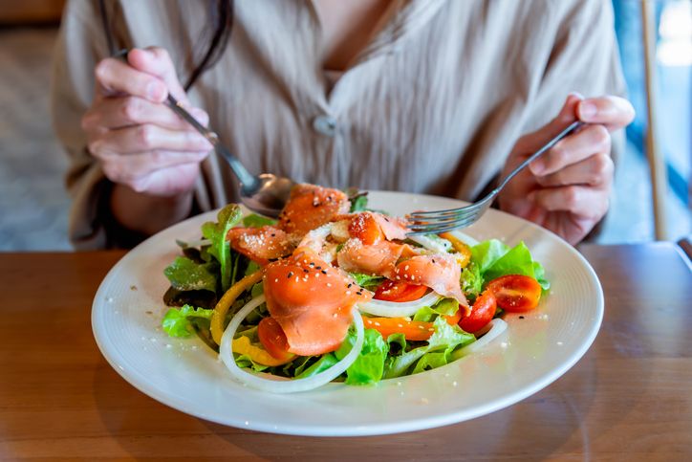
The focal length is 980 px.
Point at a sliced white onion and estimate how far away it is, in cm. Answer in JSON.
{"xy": [280, 381], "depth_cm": 51.3}
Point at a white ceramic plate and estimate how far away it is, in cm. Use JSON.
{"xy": [340, 403], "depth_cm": 49.5}
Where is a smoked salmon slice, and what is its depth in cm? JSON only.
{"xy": [311, 301], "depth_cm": 52.3}
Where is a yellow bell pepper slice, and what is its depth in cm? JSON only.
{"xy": [229, 301], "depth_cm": 57.0}
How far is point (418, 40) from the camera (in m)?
0.81
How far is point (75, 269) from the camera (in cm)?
70.8
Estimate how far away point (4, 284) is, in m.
0.69
